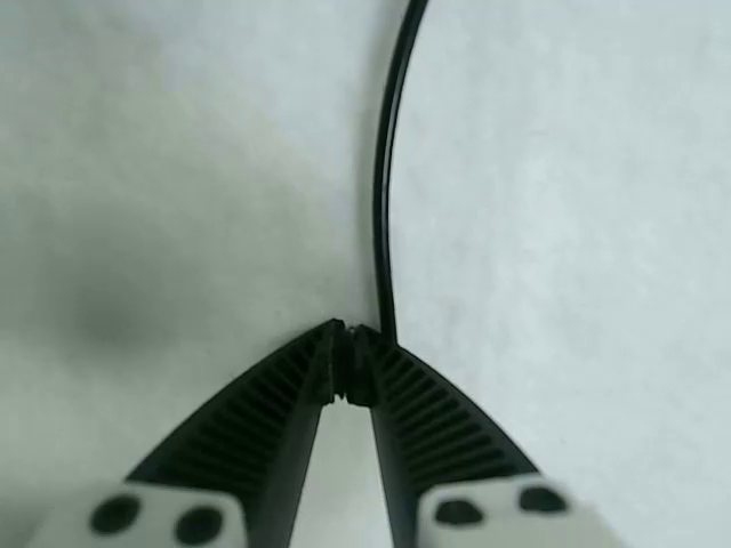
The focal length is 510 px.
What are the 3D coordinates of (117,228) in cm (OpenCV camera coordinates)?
(-6.1, -1.1, 12.2)

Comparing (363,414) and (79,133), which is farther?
(363,414)

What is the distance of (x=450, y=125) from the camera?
116mm

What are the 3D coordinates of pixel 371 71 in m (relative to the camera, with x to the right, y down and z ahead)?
(-0.001, -0.043, 0.110)

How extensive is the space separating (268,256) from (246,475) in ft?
0.179

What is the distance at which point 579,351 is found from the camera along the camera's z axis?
141 millimetres

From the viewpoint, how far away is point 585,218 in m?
0.124

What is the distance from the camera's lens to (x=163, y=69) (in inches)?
4.30

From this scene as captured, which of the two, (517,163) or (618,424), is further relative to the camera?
(618,424)

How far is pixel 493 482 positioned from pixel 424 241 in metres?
0.062

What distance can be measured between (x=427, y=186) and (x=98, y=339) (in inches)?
3.61

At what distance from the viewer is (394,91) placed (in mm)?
110

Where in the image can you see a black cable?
[383,170]

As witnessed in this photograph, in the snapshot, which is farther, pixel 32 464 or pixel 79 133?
pixel 32 464

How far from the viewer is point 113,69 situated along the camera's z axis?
0.358ft

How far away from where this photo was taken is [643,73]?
0.367 feet

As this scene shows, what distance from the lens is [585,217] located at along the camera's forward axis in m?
0.124

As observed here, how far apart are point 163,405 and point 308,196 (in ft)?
0.229
